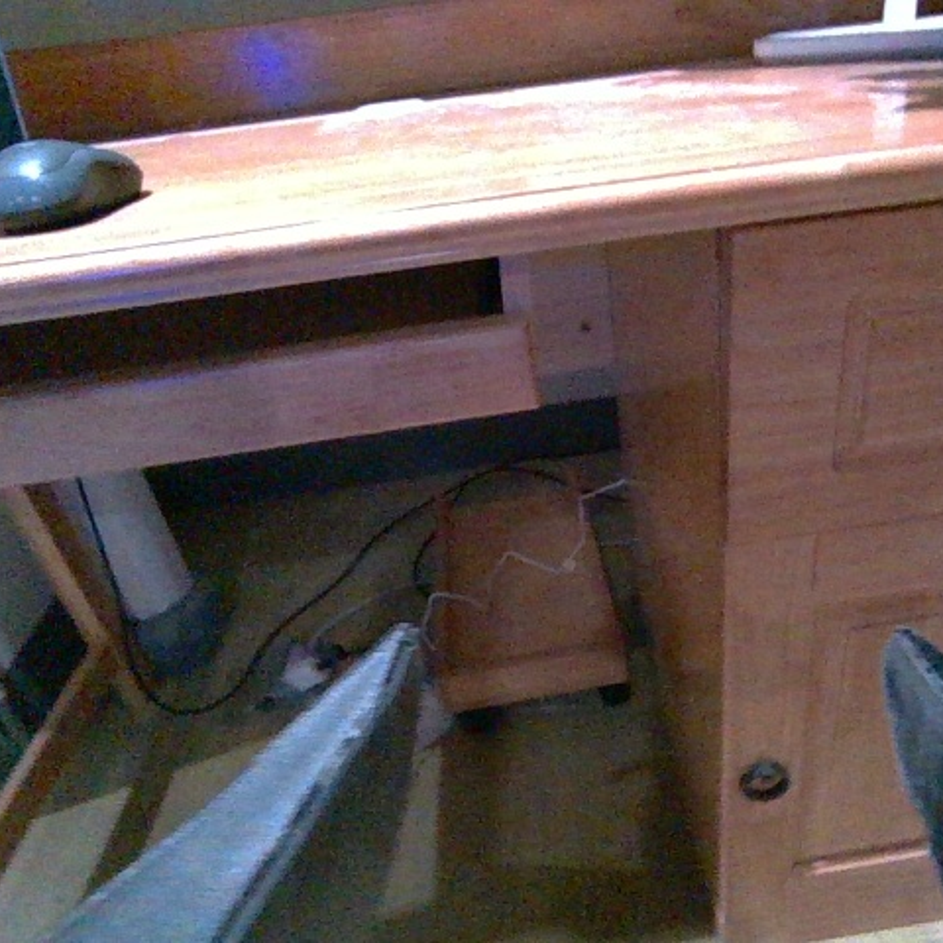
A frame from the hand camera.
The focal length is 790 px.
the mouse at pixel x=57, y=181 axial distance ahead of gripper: 33.8 cm.
